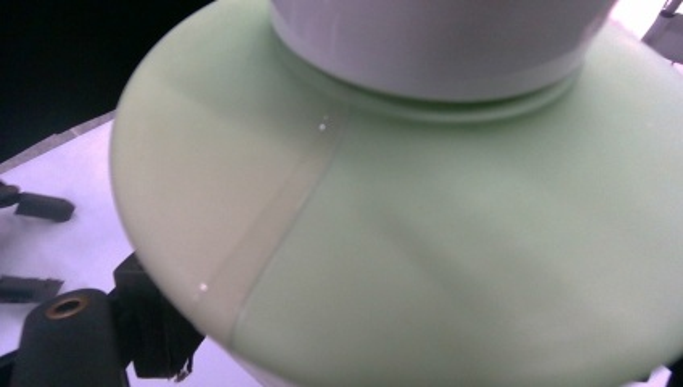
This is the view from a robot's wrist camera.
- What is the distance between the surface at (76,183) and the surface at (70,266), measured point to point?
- Roughly 4.0 in.
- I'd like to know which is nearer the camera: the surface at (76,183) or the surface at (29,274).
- The surface at (29,274).
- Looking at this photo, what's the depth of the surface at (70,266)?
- Roughly 12.3 in.
